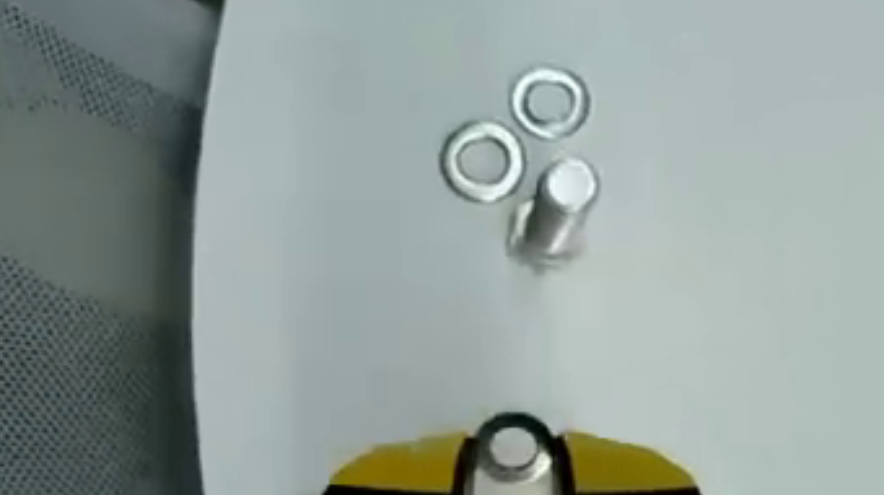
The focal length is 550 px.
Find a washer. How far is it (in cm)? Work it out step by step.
Pixel: (486, 130)
Endpoints: (442, 163), (522, 163)
Apparent size = 522 − 442 = 80 px
Physical size ≈ 3.6 cm
Distance from the camera = focal length × physical size / apparent size = 550 × 3.6 / 80 = 24.8 cm
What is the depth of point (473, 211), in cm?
23.7
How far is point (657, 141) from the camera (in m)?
0.247
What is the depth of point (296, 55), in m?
0.263
